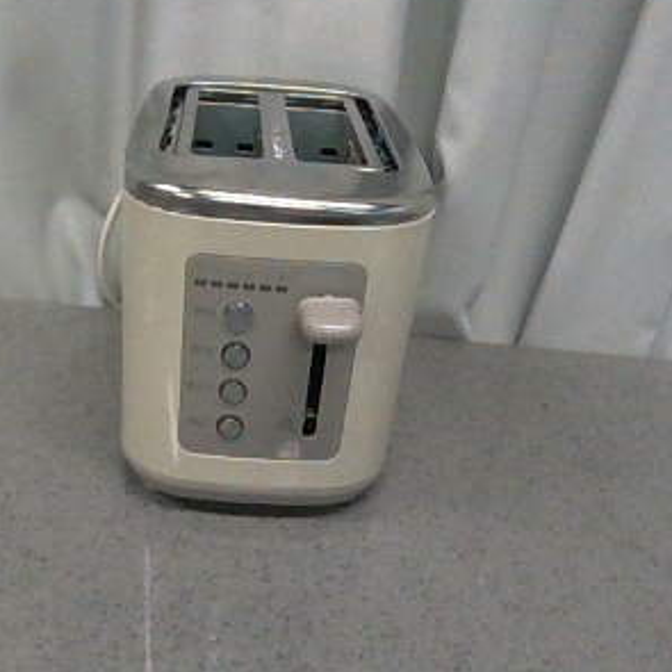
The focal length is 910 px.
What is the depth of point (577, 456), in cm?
58.9
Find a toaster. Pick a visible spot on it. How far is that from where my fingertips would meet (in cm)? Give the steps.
Where the fingertips would meet: at (307, 618), depth ≈ 10.2 cm
Toaster: at (274, 206), depth ≈ 40.9 cm
Ahead = object depth - fingertip depth = 40.9 - 10.2 = 30.7 cm
Right of the fingertips ≈ 1.6 cm
Down from the fingertips ≈ -12.9 cm
Distance = sqrt(ahead^2 + right^2 + down^2) = sqrt(30.7^2 + 1.6^2 + (-12.9)^2) = 33.3 cm
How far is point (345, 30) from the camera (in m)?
0.59
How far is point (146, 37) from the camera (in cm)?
60.7
